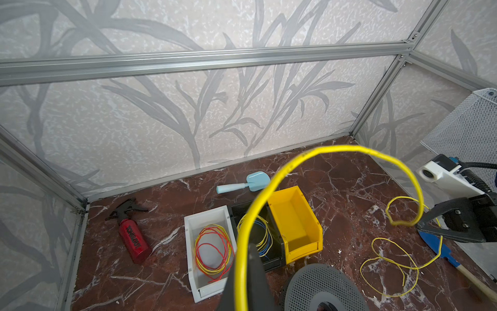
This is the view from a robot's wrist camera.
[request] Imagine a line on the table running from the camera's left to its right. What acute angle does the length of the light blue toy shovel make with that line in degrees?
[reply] 22°.
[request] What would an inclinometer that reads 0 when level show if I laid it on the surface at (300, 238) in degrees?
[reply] 0°.
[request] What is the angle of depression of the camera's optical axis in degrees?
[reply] 48°.
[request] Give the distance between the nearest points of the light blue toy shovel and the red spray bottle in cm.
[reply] 22.0 centimetres.
